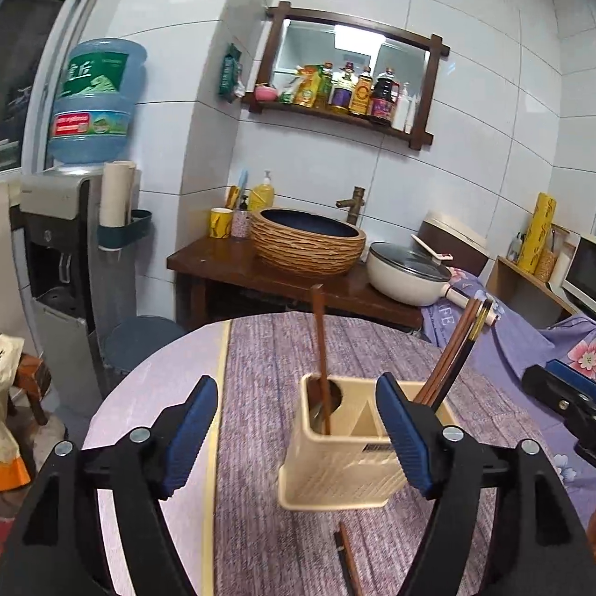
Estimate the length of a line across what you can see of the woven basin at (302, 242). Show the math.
True span ~ 34.1 cm
Edges: (250, 229), (359, 257)
Apparent span = sqrt((359 - 250)**2 + (257 - 229)**2) = 113 px
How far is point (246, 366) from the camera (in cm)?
45.6
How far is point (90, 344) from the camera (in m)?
0.720
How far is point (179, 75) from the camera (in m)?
0.609
